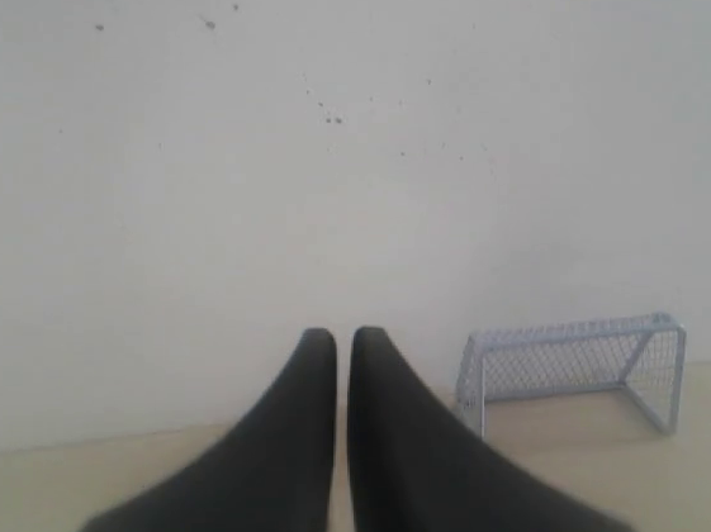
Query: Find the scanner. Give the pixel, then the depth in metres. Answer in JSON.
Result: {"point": null, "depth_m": null}
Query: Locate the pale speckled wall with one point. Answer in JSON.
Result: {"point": [323, 151]}
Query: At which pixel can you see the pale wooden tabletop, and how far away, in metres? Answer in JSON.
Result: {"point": [702, 469], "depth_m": 0.589}
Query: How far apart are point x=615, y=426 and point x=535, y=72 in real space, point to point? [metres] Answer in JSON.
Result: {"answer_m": 0.364}
